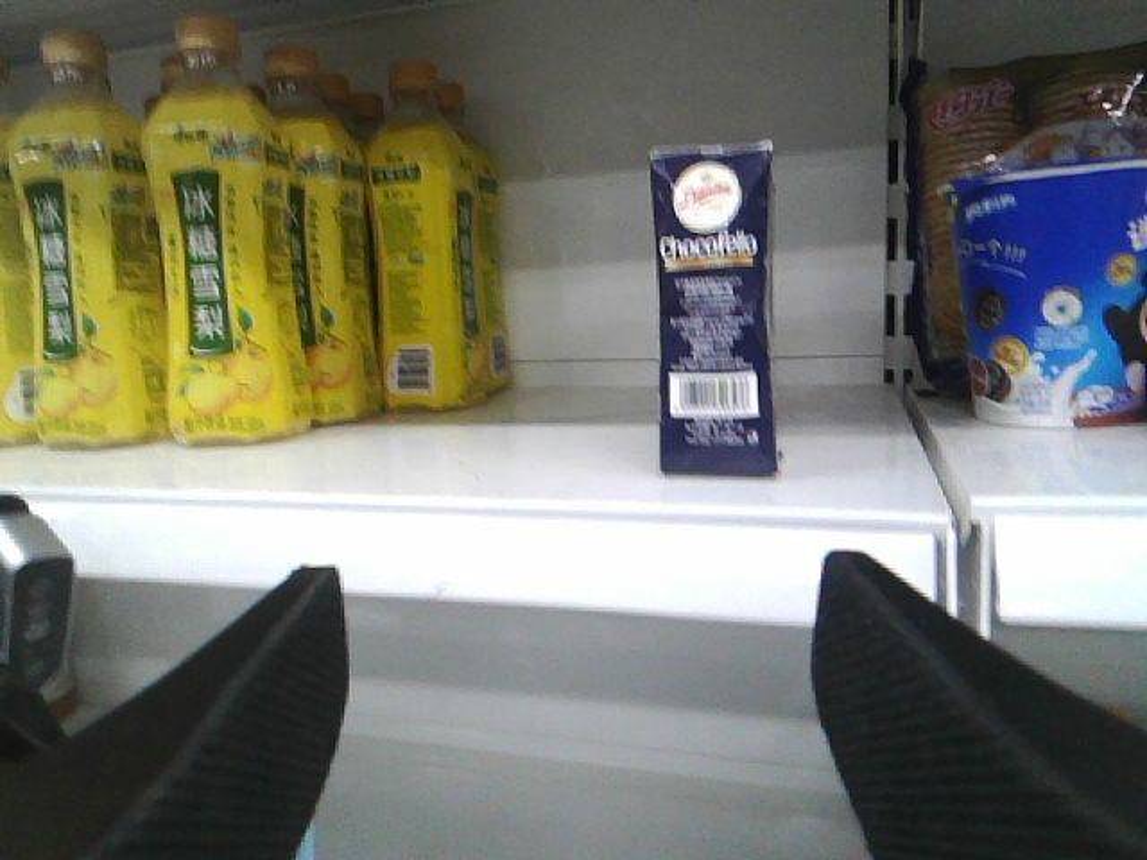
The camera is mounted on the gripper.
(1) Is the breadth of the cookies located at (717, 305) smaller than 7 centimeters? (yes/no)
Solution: yes
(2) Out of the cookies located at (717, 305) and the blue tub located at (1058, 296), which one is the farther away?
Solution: the blue tub
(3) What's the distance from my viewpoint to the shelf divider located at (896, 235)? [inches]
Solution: 22.4 inches
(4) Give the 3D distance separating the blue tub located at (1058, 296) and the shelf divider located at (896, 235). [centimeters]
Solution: 22.1 centimeters
